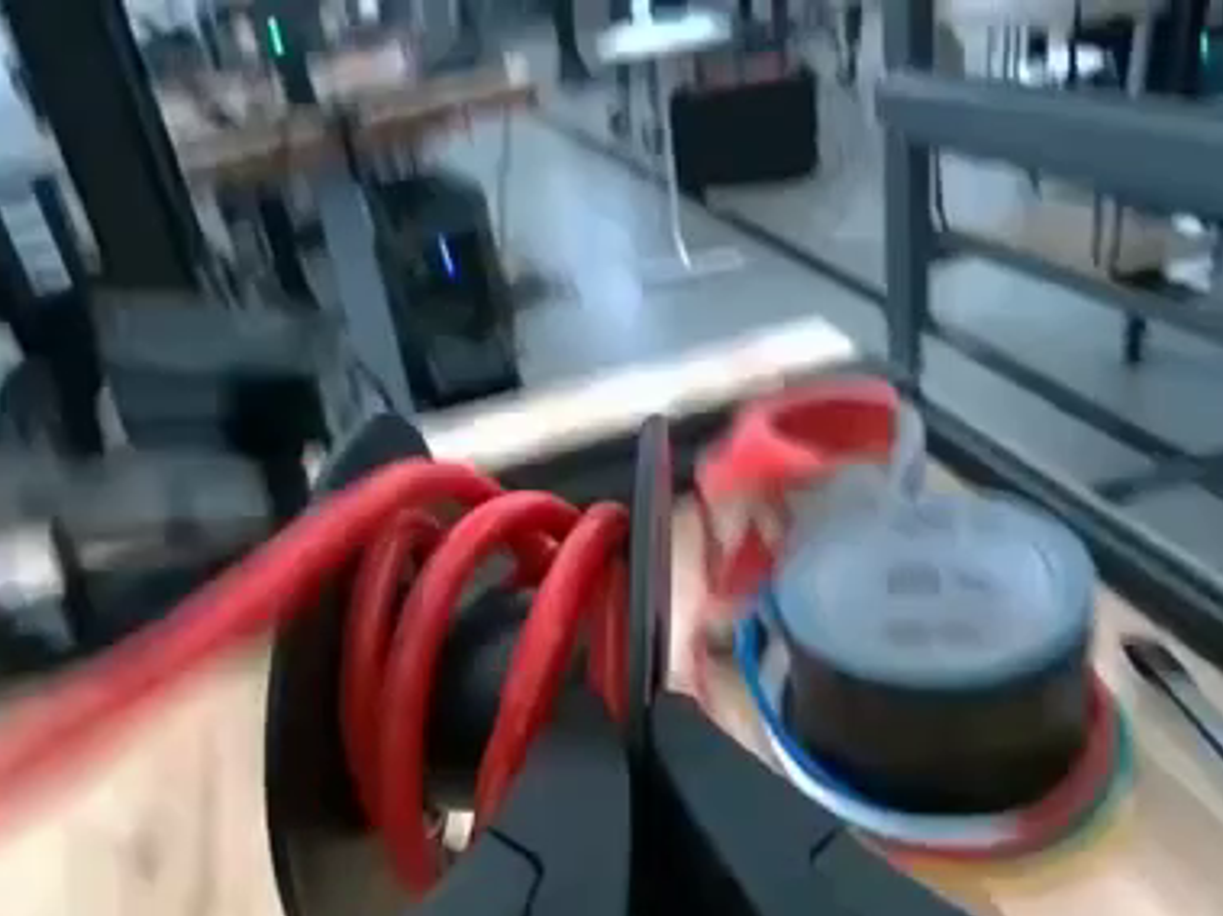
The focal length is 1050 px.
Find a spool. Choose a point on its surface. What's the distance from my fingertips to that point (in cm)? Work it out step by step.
Where the fingertips would meet: pixel (623, 748), depth ≈ 10.9 cm
Spool: pixel (930, 595), depth ≈ 37.2 cm
Ahead = object depth - fingertip depth = 37.2 - 10.9 = 26.3 cm
Right of the fingertips ≈ 13.5 cm
Down from the fingertips ≈ -1.0 cm
Total distance = sqrt(ahead^2 + right^2 + down^2) = sqrt(26.3^2 + 13.5^2 + (-1.0)^2) = 29.6 cm
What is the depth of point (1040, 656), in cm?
32.8
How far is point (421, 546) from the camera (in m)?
0.115
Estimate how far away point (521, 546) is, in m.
0.118
